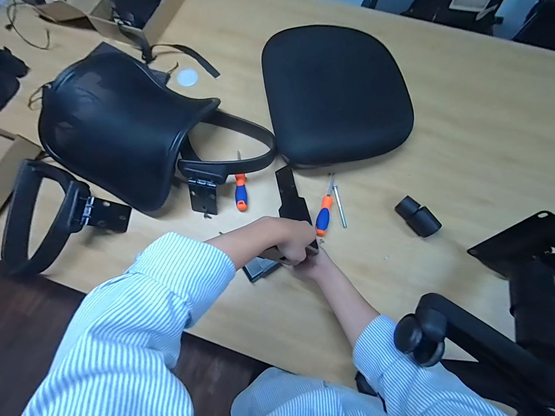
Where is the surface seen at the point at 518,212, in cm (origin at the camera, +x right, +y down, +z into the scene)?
(67.3, 1.4, 70.5)

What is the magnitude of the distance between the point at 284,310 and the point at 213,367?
0.910 metres

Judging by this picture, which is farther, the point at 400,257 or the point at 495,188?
the point at 495,188

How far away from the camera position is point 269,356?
607 millimetres

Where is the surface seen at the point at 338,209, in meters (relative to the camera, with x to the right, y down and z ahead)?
(0.170, 0.005, 0.700)

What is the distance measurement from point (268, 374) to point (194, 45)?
104.1 cm

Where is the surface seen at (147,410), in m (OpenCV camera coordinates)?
(-0.096, 0.150, 0.188)

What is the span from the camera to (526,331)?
1.509ft

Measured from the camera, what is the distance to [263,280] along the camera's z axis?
0.655m

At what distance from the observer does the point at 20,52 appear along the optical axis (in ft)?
2.923

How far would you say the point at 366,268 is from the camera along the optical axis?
0.656 meters

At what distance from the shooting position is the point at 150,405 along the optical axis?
19.1cm

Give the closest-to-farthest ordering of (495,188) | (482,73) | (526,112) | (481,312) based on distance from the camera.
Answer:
(481,312) < (495,188) < (526,112) < (482,73)

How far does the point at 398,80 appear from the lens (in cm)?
76.8

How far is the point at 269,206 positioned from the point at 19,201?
26.82 inches

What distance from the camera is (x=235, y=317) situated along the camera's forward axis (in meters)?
0.630

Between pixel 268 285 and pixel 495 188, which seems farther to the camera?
pixel 495 188

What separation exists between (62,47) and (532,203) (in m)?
1.661

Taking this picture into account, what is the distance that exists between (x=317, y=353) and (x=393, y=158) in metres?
0.568

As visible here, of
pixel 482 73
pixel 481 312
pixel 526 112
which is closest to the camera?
pixel 481 312

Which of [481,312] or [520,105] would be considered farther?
[520,105]

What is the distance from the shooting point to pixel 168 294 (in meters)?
0.234

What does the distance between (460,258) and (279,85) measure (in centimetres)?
70.9
